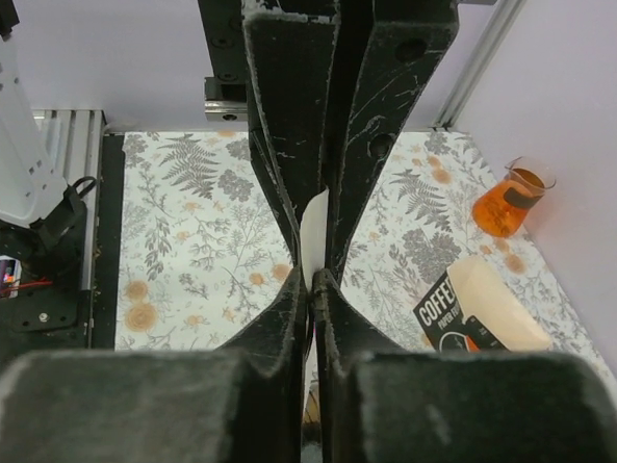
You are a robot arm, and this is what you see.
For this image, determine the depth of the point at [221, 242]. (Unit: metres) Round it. Roughly 0.62 m.
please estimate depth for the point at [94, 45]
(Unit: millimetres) Roughly 639 mm.
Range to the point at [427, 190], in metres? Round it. Roughly 0.77 m.
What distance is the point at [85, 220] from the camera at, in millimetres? Roughly 602 mm.
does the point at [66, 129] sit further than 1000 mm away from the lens No.
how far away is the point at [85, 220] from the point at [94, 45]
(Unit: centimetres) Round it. Roughly 28 cm.
